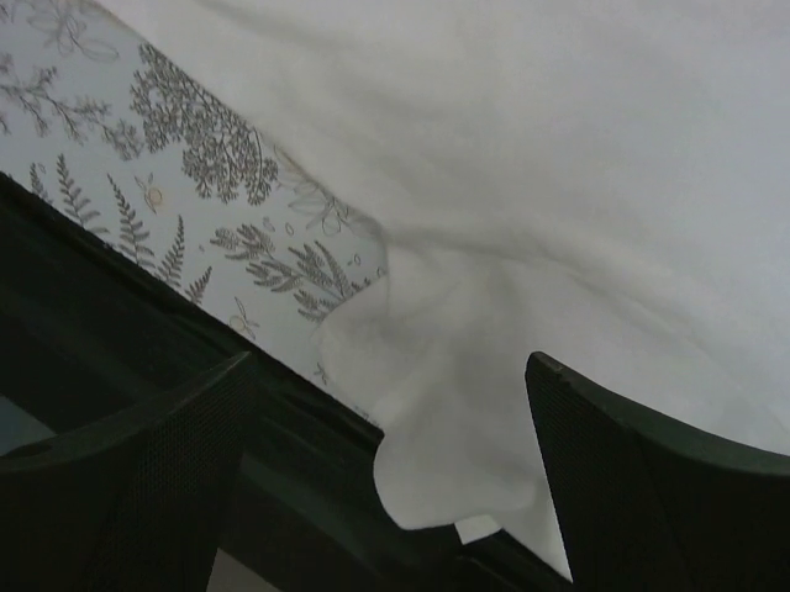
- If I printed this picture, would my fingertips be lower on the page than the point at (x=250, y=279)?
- Yes.
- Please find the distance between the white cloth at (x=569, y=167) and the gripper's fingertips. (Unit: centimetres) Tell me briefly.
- Distance from the fingertips to the white cloth: 10.3 centimeters.
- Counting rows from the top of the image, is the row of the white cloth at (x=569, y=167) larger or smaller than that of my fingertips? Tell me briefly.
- The row number is smaller for the white cloth at (x=569, y=167).
